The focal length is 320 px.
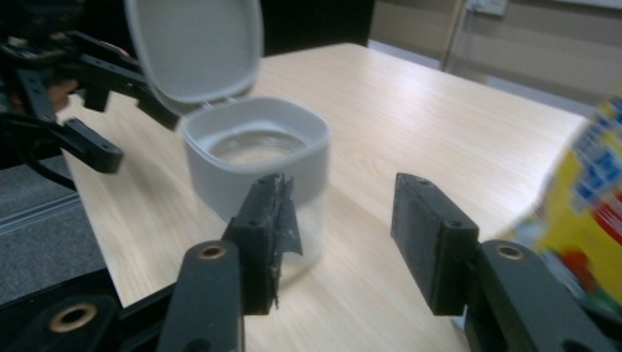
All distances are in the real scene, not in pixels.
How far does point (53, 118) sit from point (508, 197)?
1.235ft

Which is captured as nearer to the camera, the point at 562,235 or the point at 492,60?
the point at 562,235

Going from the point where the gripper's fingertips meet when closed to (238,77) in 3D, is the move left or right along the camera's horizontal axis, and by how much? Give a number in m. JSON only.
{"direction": "left", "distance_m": 0.058}

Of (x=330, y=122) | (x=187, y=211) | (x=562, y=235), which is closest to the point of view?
(x=562, y=235)

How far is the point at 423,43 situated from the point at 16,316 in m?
1.799

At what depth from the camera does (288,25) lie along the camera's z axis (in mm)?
995

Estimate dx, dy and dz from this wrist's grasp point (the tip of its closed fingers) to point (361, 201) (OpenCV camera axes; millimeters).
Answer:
(38, 17, 179)

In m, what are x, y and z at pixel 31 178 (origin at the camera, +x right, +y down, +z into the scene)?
(-1.200, 0.010, 1.362)

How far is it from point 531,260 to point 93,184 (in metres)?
0.341

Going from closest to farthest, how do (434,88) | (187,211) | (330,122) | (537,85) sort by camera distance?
(187,211) < (330,122) < (434,88) < (537,85)

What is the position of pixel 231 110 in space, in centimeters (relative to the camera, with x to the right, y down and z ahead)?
(-4.9, -4.1, 19.9)

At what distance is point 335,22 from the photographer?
113.3cm

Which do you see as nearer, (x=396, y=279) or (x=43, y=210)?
(x=396, y=279)

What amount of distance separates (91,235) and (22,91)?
3.633ft

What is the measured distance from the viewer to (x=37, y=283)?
3.174 feet

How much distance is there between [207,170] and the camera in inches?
6.43

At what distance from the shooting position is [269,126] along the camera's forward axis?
0.681 feet

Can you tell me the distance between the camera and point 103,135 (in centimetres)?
36.7

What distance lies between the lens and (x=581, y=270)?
12.1 centimetres

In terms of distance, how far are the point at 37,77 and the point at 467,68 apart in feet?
5.567

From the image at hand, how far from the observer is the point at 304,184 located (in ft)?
0.566

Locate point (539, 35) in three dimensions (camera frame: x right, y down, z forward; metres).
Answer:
(0.938, -0.574, 1.297)

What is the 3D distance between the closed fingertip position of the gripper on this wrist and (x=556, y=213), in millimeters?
104

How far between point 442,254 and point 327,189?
0.232 m

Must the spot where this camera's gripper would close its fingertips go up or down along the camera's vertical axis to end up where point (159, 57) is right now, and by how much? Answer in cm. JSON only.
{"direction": "up", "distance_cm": 7.7}

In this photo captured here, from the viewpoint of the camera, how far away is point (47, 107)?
0.692 feet

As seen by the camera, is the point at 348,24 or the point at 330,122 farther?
the point at 348,24
